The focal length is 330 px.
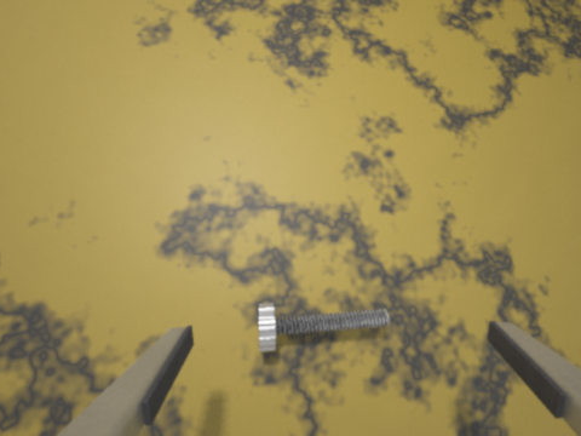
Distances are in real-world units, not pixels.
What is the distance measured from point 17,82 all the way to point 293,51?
0.469 ft

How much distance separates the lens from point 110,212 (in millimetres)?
158

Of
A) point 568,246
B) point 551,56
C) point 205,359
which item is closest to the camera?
point 205,359

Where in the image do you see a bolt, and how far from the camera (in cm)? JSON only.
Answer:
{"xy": [314, 323], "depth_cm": 13.8}

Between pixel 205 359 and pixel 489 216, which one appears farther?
pixel 489 216

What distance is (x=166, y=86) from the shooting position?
180 mm

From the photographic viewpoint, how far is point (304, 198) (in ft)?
0.553

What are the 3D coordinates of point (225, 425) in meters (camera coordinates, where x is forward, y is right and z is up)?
(0.136, -0.026, -0.085)

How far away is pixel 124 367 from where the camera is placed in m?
0.140

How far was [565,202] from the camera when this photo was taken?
181 millimetres

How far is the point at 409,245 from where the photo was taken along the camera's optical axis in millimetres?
166

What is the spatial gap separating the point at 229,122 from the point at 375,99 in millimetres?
85

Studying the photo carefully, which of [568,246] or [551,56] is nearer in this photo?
[568,246]

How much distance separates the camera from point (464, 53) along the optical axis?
0.207 meters

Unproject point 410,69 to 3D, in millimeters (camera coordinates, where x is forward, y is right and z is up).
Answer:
(199, 74, 91)

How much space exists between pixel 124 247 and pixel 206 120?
0.075m

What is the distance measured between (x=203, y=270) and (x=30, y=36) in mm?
156

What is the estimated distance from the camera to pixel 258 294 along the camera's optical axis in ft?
0.501
